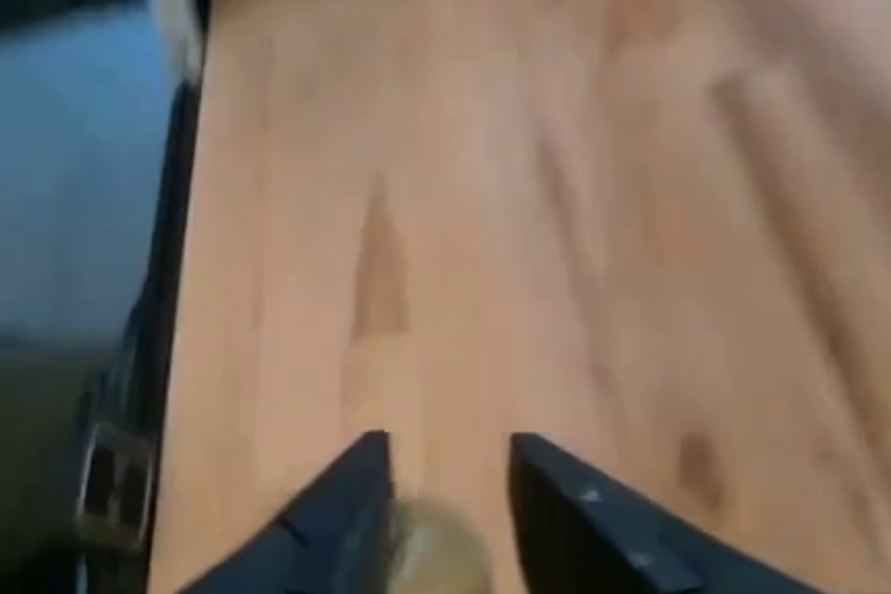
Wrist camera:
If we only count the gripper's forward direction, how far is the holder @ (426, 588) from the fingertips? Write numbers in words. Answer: Thirteen centimetres.
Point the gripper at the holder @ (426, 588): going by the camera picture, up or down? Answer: Down.
